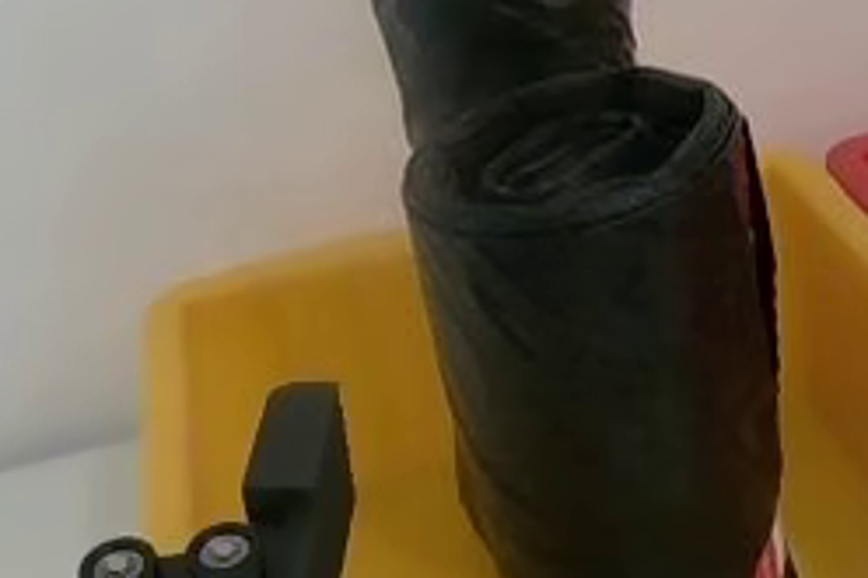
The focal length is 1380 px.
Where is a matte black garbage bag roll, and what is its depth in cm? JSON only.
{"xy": [589, 215], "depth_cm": 16.2}
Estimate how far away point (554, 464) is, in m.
0.184
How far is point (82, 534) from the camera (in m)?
0.395
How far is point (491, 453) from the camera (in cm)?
19.0
